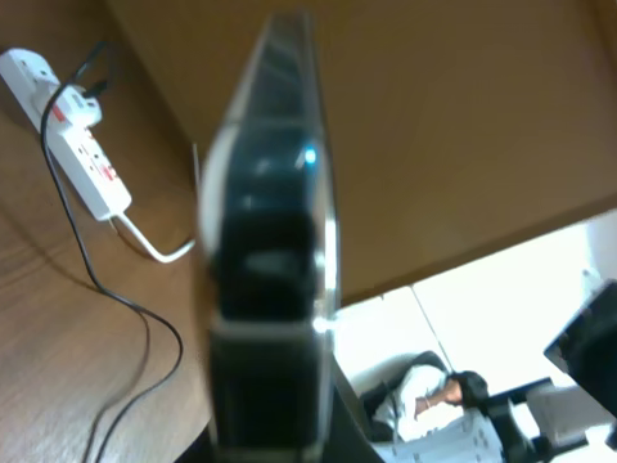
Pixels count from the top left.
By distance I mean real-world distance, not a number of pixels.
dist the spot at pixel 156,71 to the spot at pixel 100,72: 21.2 cm
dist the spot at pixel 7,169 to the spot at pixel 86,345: 18.8 cm
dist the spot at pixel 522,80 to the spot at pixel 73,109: 71.2 cm
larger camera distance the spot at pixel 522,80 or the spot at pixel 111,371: the spot at pixel 522,80
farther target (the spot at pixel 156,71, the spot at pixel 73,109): the spot at pixel 156,71
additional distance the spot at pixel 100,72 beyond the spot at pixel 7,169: 25.4 cm
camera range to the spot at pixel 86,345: 39.1 cm
